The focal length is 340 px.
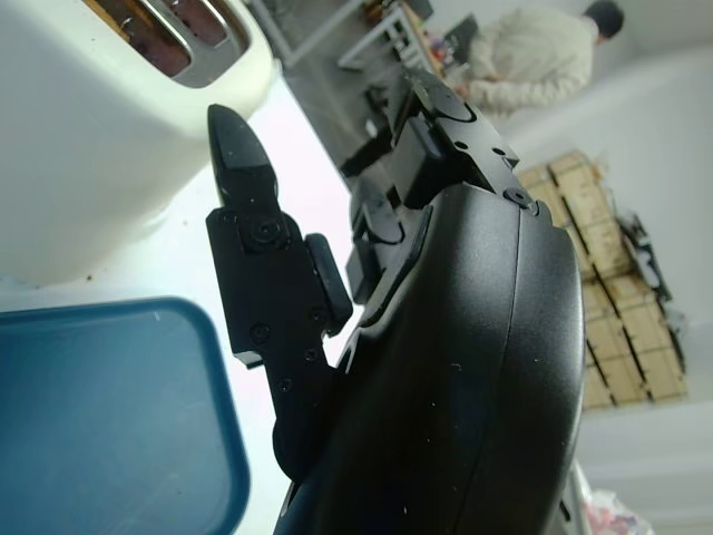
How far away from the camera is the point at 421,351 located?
0.06m

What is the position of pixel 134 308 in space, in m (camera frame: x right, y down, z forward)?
(-0.141, 0.030, 0.222)

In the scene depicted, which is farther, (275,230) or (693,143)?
(693,143)

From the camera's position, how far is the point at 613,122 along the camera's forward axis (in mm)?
2754

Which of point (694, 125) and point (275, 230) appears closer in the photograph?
point (275, 230)

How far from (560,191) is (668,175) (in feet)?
2.69

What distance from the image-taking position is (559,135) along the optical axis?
290.4 centimetres

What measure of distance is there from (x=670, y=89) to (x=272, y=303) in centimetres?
386.7

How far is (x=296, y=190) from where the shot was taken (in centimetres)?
41.8

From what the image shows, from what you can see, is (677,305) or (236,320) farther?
(677,305)

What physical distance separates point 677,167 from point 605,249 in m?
0.84

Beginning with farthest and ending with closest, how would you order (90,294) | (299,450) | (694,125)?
(694,125)
(90,294)
(299,450)

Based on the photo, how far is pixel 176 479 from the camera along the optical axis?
206 mm

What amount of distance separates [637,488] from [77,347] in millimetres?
4141

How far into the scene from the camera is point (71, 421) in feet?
0.58

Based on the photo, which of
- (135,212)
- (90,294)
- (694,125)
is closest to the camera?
(135,212)

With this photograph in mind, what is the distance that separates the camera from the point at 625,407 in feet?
9.14

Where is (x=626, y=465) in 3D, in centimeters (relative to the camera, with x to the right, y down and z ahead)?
(238.8, 172.7, 280.0)

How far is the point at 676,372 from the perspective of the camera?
2.63m

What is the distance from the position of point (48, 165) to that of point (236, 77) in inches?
3.07

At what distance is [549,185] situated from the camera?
284.4cm

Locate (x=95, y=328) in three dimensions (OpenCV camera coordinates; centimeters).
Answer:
(-15.2, 3.9, 20.2)

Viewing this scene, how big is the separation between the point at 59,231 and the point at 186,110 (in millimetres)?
90
